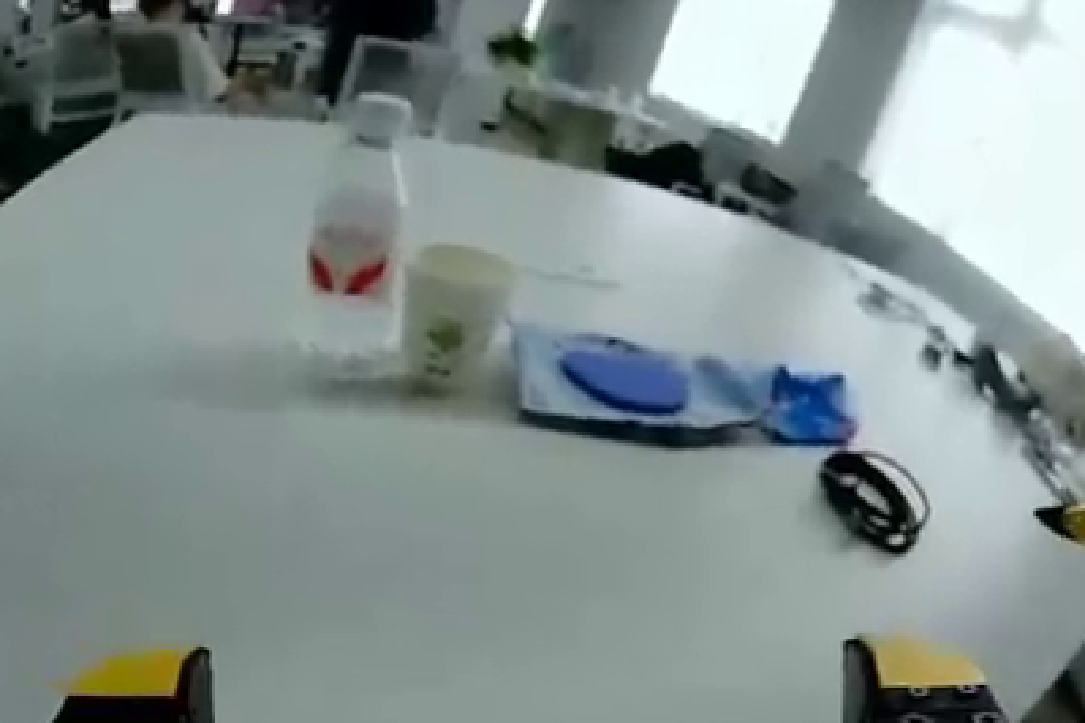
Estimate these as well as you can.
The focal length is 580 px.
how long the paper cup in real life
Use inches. 3.7 inches
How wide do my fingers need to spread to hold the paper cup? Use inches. 2.3 inches
